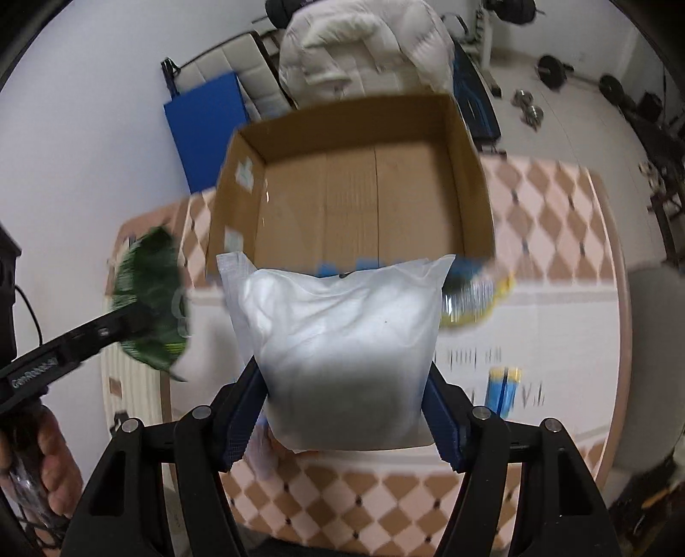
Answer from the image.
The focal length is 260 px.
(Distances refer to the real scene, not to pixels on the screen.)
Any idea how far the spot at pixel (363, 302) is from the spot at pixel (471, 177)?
0.248 m.
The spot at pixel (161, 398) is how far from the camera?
0.416 m.
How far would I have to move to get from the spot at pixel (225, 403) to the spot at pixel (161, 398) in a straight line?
0.504 m.
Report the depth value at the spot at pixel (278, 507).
0.321 m.
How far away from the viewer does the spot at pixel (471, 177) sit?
0.257 m.
